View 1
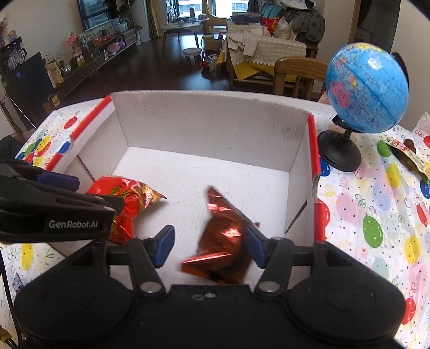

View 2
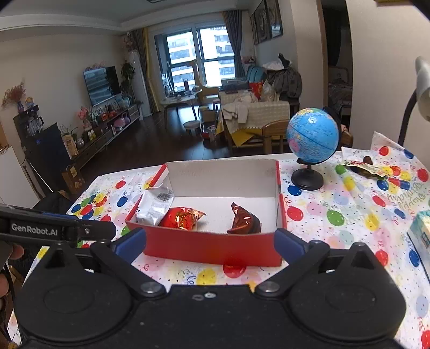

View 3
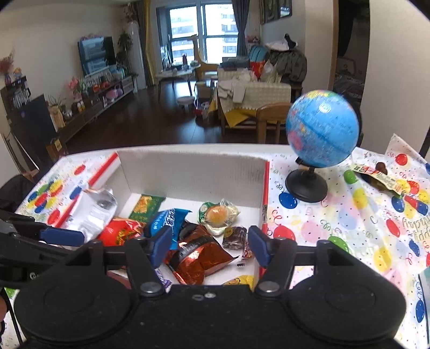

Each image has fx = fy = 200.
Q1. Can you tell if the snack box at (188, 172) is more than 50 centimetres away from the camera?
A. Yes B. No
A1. B.

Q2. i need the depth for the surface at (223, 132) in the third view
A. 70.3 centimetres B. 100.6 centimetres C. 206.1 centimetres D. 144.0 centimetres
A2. C.

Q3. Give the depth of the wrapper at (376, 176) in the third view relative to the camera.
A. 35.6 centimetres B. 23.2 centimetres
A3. A.

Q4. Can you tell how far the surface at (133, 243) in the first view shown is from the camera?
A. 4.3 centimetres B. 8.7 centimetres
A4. B.

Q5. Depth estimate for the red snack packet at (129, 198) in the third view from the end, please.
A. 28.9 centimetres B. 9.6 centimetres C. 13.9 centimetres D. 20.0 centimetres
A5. D.

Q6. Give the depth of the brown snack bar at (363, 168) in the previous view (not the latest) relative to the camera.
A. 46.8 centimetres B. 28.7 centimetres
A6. A.

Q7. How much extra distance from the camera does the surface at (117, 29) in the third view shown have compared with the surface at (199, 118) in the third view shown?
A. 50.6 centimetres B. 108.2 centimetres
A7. A.

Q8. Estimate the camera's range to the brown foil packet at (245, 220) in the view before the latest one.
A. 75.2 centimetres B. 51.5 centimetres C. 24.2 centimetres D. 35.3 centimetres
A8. D.

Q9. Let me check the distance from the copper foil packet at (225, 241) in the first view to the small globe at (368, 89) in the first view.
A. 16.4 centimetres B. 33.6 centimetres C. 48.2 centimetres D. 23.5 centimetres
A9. D.

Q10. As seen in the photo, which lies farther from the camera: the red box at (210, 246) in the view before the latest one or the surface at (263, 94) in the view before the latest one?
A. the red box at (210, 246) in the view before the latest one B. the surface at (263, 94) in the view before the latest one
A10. B.

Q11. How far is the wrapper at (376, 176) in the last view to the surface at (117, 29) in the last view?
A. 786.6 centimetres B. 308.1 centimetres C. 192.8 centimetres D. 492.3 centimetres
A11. D.

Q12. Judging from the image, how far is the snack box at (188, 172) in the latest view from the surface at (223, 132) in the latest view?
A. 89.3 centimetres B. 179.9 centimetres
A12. B.

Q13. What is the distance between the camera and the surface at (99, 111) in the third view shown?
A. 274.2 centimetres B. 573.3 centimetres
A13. A.

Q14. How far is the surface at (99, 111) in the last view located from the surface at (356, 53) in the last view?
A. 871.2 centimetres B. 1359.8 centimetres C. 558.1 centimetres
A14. C.

